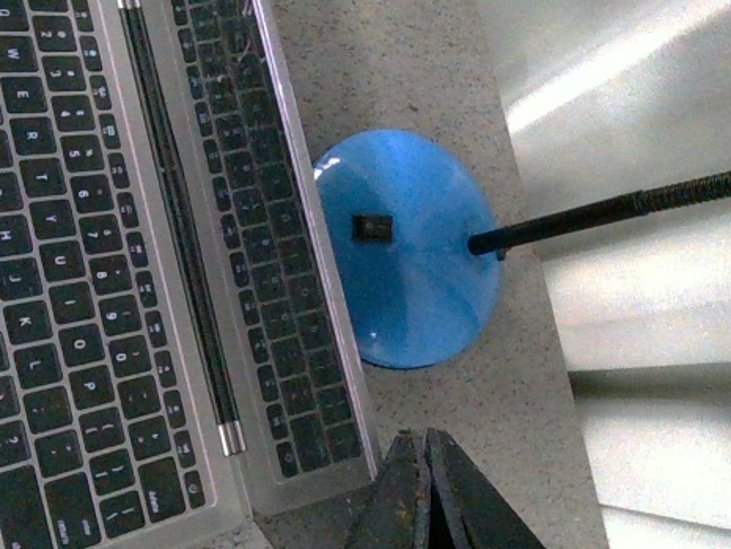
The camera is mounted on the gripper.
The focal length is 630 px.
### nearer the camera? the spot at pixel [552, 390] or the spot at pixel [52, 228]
spot at pixel [52, 228]

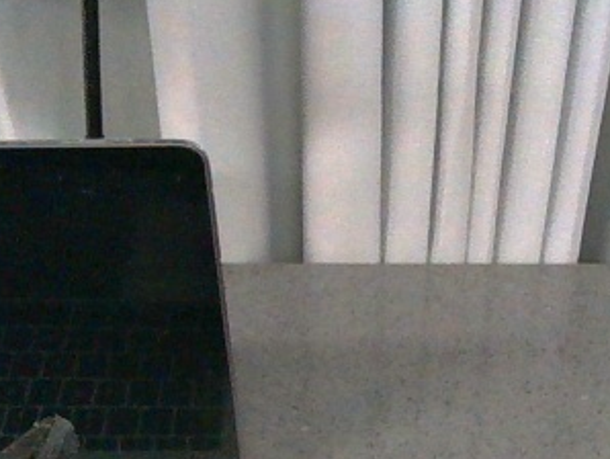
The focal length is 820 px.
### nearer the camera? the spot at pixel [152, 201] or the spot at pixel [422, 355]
spot at pixel [152, 201]

